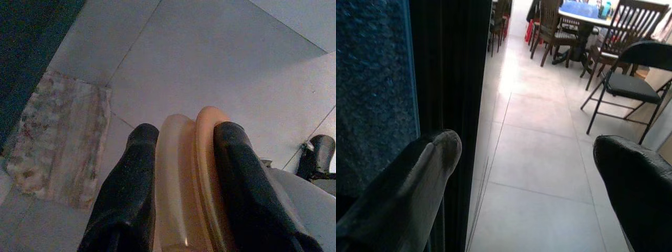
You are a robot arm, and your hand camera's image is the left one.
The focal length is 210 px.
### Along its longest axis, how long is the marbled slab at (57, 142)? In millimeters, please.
412 mm.

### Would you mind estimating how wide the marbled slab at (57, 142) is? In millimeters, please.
290 mm.

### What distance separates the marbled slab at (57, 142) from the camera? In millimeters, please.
692 mm.

